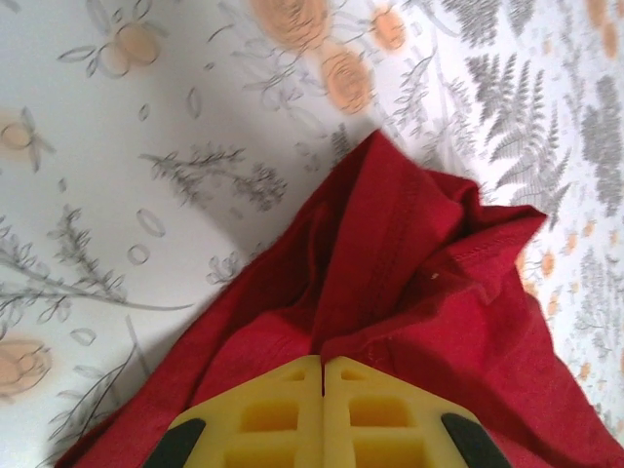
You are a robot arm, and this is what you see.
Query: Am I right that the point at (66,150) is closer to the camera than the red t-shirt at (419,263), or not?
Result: yes
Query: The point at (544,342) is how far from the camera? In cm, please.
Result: 26.8 cm
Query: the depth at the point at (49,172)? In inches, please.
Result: 4.4 in
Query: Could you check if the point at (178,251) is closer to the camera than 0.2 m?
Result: yes
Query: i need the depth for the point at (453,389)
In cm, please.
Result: 21.5 cm
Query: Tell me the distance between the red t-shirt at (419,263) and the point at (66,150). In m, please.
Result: 0.136 m
